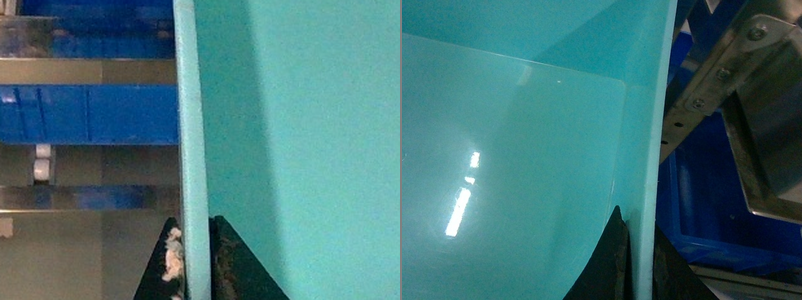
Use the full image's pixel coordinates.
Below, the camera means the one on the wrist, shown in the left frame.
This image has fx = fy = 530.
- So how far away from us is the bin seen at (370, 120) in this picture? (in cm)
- roughly 21.0 centimeters
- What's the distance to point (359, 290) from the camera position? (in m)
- roughly 0.183 meters
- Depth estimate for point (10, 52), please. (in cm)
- roughly 36.0 centimeters
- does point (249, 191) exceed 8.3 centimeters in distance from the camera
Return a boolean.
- true
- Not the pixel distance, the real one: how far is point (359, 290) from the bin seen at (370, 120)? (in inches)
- roughly 2.6 inches
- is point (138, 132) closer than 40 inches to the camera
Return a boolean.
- true
